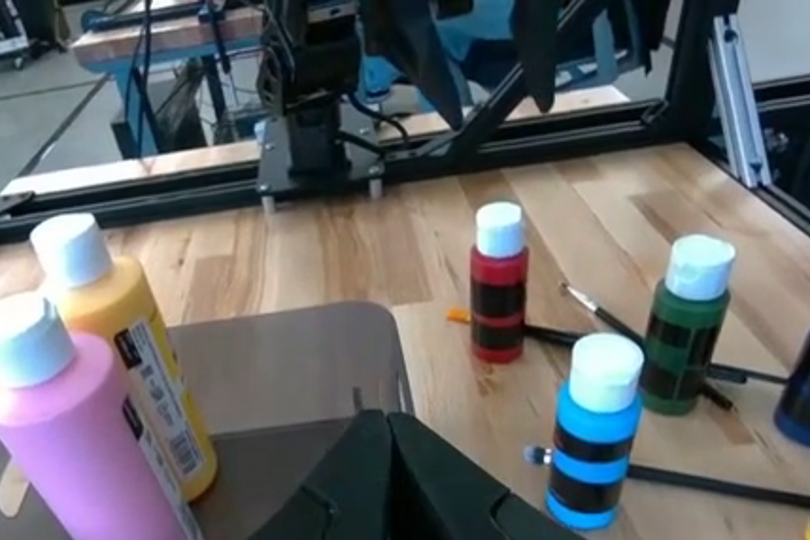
is the red-labelled bottle @ <499, 252> thinner than 17 mm across
True or false?
false
